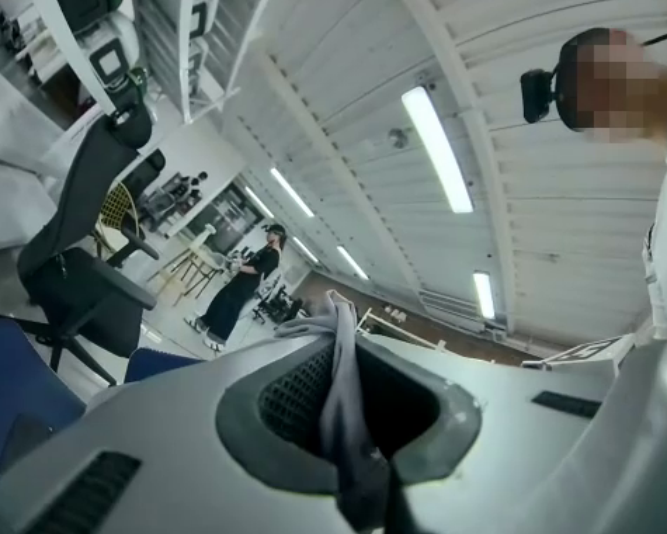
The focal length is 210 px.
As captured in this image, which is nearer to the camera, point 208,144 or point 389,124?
point 389,124

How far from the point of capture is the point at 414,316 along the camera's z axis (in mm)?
4726

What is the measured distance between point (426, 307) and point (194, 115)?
16.613 ft

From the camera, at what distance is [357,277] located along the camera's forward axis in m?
5.38

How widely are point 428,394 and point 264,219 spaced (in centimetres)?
530.8

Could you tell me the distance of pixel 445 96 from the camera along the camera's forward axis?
1.26 m

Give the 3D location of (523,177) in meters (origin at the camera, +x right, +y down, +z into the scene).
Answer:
(1.691, -0.726, 1.383)

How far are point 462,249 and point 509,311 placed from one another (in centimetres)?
135.4

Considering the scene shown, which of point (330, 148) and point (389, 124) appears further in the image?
point (330, 148)

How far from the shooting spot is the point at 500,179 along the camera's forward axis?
1524 mm

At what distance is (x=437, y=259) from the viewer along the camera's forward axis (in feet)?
11.02

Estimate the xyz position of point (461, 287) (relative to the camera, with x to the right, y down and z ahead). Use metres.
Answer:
(2.293, 0.426, 3.524)

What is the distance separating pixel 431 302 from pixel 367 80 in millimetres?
4202

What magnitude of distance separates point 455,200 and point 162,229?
17.369 feet

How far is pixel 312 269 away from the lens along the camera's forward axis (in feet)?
17.30

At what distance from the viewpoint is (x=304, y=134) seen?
9.173ft

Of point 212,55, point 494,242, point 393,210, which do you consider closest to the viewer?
point 212,55

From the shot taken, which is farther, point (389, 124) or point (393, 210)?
point (393, 210)

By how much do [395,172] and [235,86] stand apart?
286.4 centimetres

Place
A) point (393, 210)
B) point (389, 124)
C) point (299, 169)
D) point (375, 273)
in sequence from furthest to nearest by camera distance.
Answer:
point (375, 273) > point (299, 169) > point (393, 210) > point (389, 124)

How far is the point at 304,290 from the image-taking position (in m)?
5.14

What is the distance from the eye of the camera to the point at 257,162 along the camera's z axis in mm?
4363

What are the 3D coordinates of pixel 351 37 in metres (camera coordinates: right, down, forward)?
(0.153, -2.026, 1.227)
